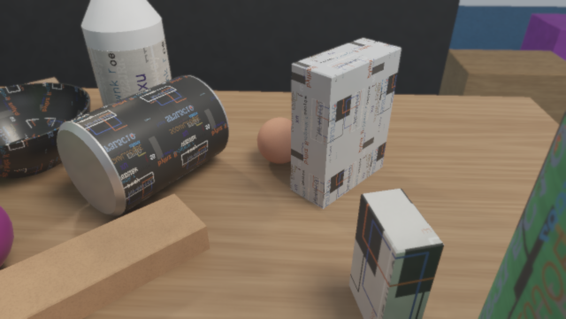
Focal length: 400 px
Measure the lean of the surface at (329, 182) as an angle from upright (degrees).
about 0°
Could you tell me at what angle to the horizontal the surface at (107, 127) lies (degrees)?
about 23°
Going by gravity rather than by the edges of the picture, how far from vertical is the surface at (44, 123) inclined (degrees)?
about 40°
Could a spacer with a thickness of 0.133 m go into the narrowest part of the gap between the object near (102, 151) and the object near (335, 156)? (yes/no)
no
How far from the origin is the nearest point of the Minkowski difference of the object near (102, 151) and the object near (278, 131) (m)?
about 0.025 m
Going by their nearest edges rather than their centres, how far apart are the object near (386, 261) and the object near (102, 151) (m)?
about 0.145 m
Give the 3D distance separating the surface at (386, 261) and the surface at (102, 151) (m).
about 0.184 m
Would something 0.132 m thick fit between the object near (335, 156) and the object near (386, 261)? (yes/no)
no
